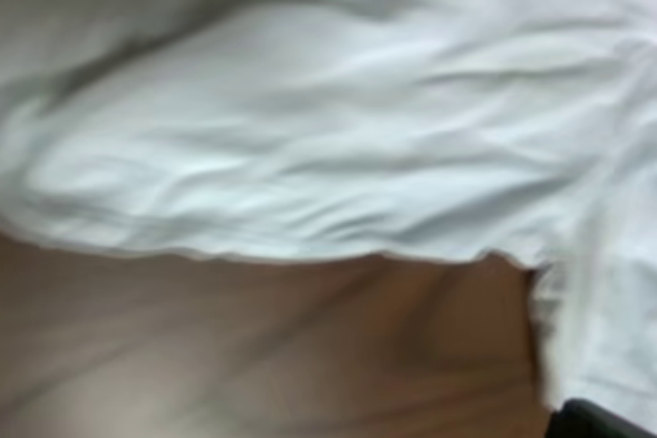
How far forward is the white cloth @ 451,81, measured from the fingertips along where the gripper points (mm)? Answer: 196 millimeters
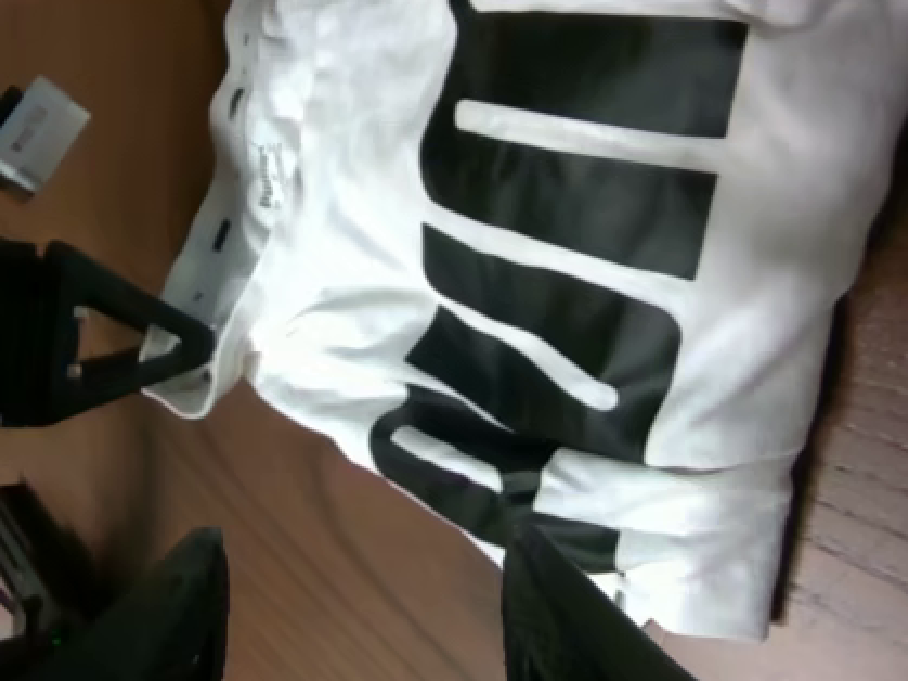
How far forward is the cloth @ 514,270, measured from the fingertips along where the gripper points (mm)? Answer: 86 millimeters
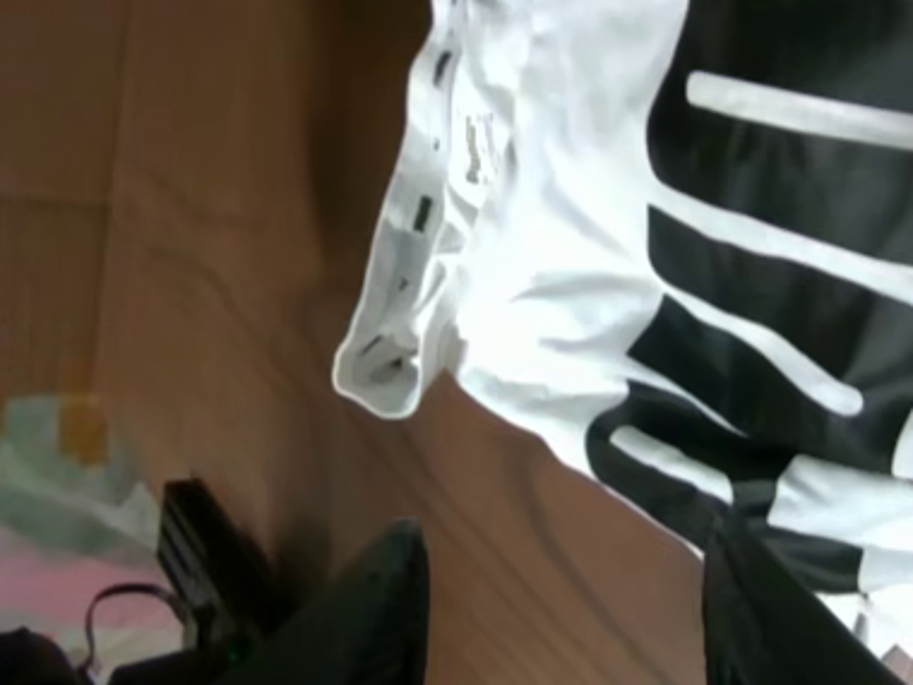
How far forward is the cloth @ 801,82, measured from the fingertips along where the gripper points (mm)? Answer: 86 millimeters
